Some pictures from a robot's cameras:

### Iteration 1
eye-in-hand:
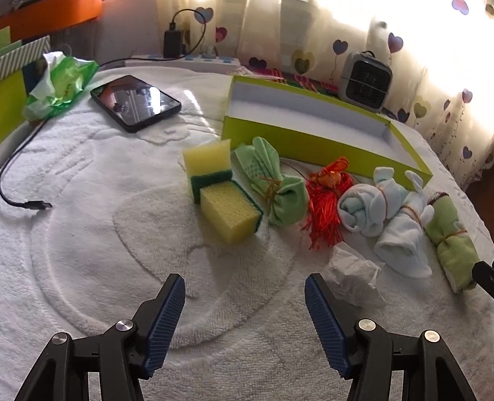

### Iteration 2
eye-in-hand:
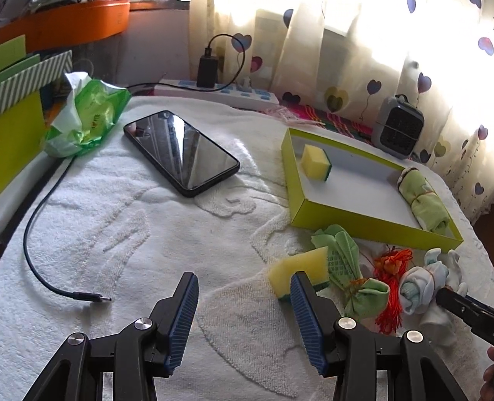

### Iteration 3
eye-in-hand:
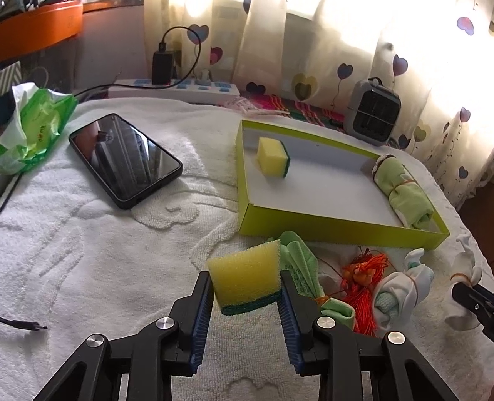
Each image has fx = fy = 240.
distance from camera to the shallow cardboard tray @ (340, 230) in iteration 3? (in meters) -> 0.195
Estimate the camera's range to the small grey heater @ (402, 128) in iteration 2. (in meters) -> 0.432
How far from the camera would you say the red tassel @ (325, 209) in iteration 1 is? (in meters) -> 0.176
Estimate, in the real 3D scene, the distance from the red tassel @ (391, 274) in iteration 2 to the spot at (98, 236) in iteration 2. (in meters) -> 0.266
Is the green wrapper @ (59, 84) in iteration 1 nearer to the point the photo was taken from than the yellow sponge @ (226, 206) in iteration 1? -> Nope.
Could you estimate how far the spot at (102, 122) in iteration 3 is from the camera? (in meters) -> 0.253
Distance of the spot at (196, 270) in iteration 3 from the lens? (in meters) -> 0.166
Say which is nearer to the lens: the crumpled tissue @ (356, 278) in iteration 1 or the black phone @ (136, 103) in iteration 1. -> crumpled tissue
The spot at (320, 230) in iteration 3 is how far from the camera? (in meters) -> 0.193
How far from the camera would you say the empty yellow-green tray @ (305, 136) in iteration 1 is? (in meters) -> 0.219
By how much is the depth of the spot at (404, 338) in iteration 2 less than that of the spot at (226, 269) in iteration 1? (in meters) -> 0.088
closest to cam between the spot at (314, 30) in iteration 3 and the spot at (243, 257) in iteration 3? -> spot at (243, 257) in iteration 3
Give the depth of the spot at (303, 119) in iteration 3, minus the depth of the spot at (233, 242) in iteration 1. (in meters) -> 0.311
